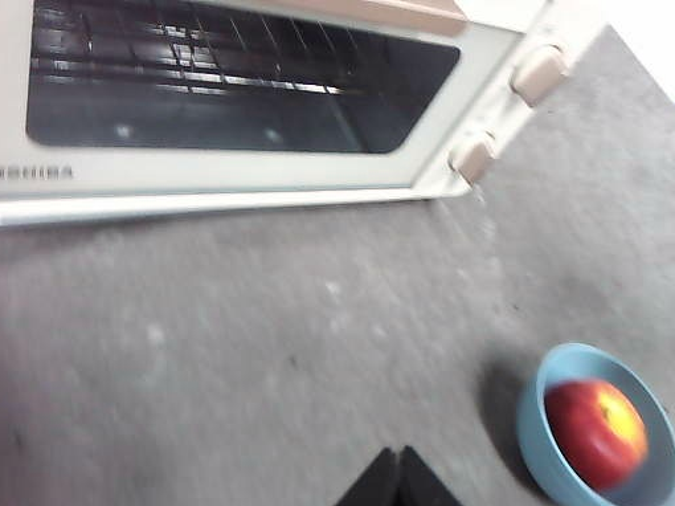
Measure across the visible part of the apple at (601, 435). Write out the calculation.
True size: about 7.3 cm
Endpoints: (568, 382), (628, 477)
Size in pixels = sqrt((628 - 568)^2 + (477 - 382)^2) = 112 px
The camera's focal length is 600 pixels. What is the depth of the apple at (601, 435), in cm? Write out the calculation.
Distance = focal length * true size / size in pixels = 600 * 7.3 / 112 = 39.1 cm
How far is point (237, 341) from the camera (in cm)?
36.7
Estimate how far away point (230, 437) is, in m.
0.33
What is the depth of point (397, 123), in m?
0.40
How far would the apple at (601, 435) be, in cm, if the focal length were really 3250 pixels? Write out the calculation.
Distance = focal length * true size / size in pixels = 3250 * 7.3 / 112 = 211.8 cm
